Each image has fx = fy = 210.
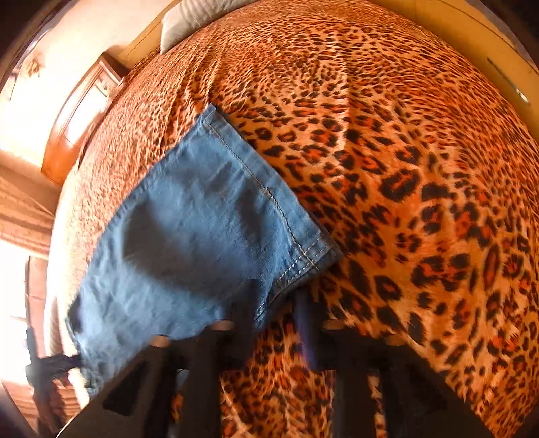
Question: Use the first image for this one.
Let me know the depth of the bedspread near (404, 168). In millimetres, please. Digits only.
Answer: 105

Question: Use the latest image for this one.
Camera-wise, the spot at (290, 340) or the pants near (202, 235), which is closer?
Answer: spot at (290, 340)

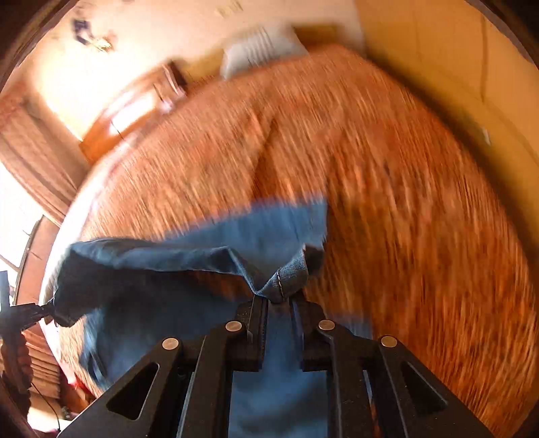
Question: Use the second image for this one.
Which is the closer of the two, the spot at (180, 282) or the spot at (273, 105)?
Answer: spot at (180, 282)

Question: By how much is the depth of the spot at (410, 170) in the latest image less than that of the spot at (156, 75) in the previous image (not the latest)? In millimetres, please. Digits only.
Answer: 141

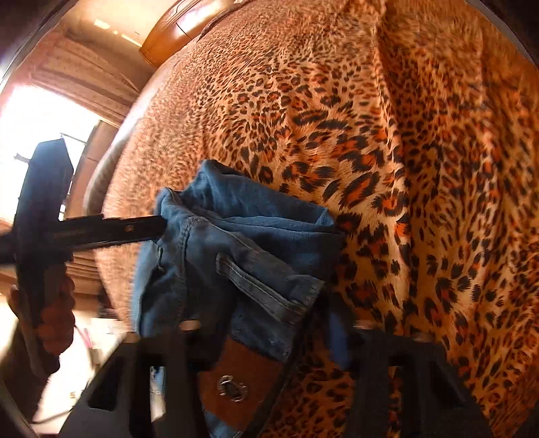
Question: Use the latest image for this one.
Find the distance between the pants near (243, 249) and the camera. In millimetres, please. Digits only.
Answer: 109

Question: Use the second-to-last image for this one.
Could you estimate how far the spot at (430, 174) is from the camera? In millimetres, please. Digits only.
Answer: 227

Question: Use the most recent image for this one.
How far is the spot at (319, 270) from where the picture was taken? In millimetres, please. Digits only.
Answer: 109

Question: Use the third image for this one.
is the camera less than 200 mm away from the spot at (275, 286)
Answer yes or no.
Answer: Yes.

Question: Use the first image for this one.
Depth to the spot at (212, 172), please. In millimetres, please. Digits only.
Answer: 161

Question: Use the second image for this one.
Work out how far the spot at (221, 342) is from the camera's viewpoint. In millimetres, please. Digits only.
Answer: 70

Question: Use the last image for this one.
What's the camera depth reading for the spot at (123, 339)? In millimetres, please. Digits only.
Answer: 62

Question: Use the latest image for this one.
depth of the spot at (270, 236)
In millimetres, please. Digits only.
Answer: 120

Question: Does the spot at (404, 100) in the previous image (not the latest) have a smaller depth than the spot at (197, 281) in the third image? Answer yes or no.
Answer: No.

